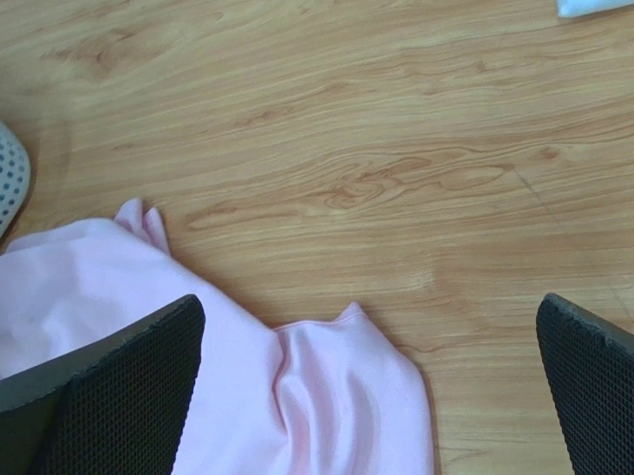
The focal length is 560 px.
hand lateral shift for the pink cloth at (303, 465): Left 43mm.
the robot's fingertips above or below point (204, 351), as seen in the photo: Above.
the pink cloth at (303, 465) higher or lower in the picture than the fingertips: Lower.
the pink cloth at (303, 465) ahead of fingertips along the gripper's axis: 25mm.
